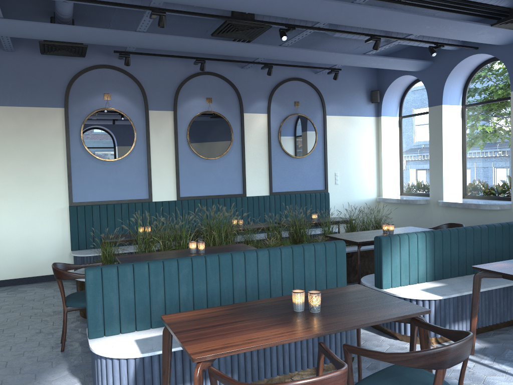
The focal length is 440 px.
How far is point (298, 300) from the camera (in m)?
2.636
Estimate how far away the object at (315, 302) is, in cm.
264.5
